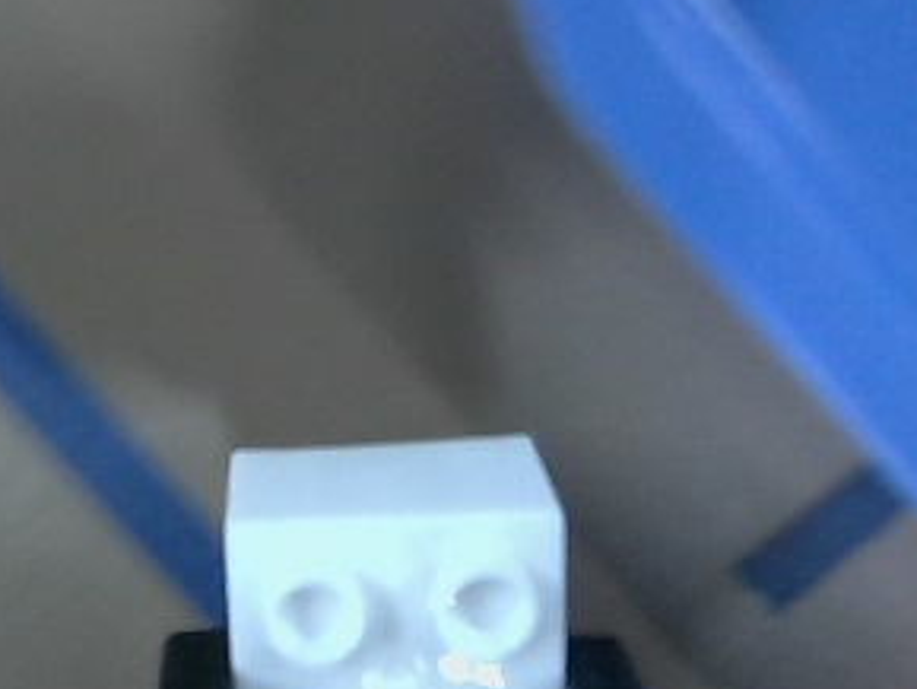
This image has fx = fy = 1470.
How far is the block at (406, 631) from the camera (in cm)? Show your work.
Physical span ≈ 3.2 cm
Opposite edges: (233, 641), (563, 622)
Span in pixels = √((563 − 233)² + (641 − 622)²) = 331 px
Distance from the camera = focal length × physical span ÷ span in pixels = 1470 × 3.2 ÷ 331 = 14.2 cm
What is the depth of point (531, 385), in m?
0.210
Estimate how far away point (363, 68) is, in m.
0.202
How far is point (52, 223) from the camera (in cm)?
20.5
